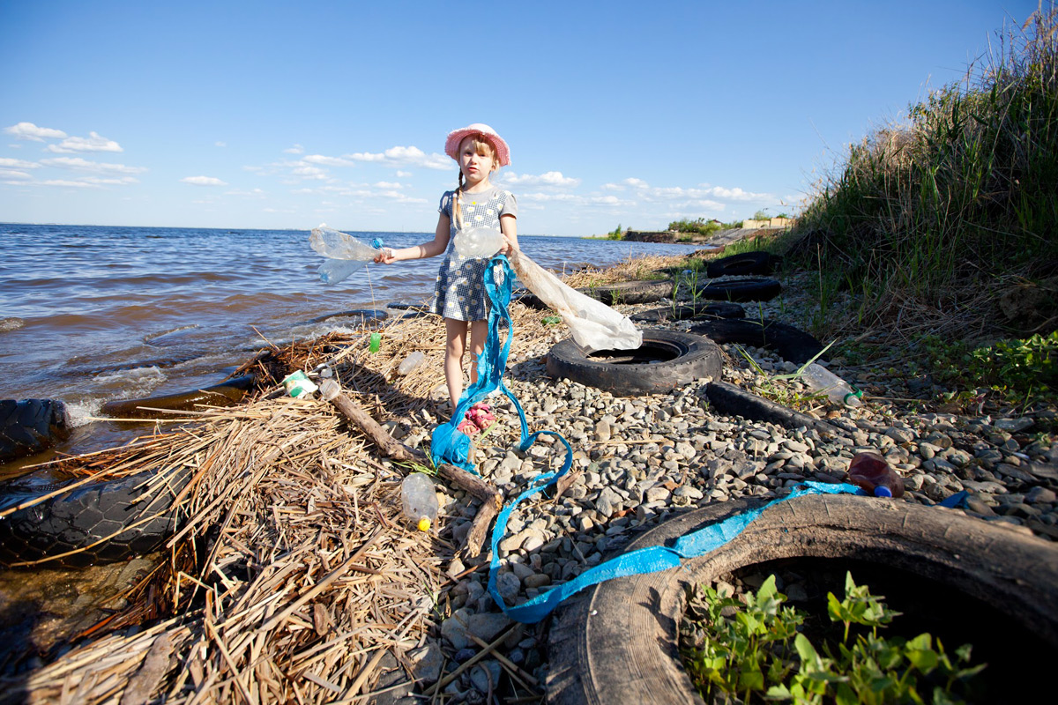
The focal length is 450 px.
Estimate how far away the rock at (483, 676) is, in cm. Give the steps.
Endpoints: (485, 660), (485, 693)
Real size ≈ 11.4 cm
Size in the image = 693 − 660 = 33 px
Depth = focal length × real size ÷ size in the image = 450 × 11.4 ÷ 33 = 155.5 cm
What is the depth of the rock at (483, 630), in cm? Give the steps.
Endpoints: (441, 634), (507, 616)
Real size ≈ 25.9 cm
Size in the image = √((507 − 441)² + (634 − 616)²) = 68 px
Depth = focal length × real size ÷ size in the image = 450 × 25.9 ÷ 68 = 171.4 cm
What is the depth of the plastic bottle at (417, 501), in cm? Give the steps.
Endpoints: (416, 472), (423, 531)
Real size ≈ 30.2 cm
Size in the image = √((423 − 416)² + (531 − 472)²) = 59 px
Depth = focal length × real size ÷ size in the image = 450 × 30.2 ÷ 59 = 230.3 cm
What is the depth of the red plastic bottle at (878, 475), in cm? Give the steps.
Endpoints: (849, 467), (904, 488)
Real size ≈ 26.5 cm
Size in the image = √((904 − 849)² + (488 − 467)²) = 59 px
Depth = focal length × real size ÷ size in the image = 450 × 26.5 ÷ 59 = 202.1 cm
